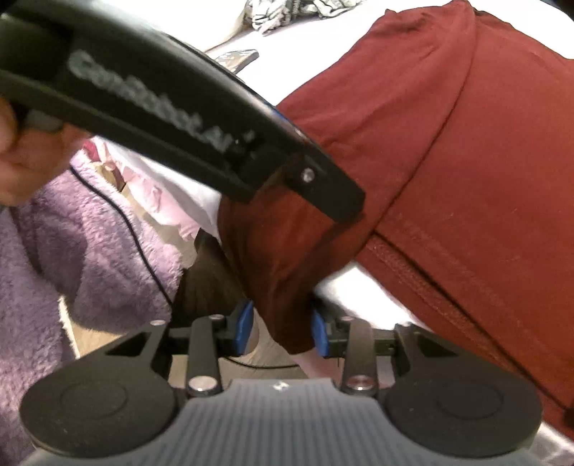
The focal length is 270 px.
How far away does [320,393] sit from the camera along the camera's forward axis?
2.10 inches

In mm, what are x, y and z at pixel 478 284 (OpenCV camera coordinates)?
(85, 19, 93)

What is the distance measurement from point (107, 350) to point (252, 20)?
1.498 ft

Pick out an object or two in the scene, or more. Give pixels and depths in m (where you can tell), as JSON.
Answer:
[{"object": "phone", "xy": [238, 57], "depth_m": 0.284}, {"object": "purple fleece sleeve", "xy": [64, 244]}]

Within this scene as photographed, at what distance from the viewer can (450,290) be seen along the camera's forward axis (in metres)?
0.099

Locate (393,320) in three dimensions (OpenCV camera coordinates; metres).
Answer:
(0.051, 0.037, 0.113)

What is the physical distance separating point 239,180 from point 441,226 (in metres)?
0.099

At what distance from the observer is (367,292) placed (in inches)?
4.82

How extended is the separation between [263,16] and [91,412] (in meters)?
0.447

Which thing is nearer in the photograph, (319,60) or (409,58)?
(409,58)

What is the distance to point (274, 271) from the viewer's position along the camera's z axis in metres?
0.137

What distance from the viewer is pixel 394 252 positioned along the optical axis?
120 millimetres

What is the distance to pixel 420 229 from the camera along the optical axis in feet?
0.380

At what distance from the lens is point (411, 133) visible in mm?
136

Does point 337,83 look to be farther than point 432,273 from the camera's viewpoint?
Yes

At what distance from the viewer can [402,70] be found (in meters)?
0.162

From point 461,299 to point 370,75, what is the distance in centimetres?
17.2

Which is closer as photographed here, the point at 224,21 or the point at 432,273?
the point at 432,273
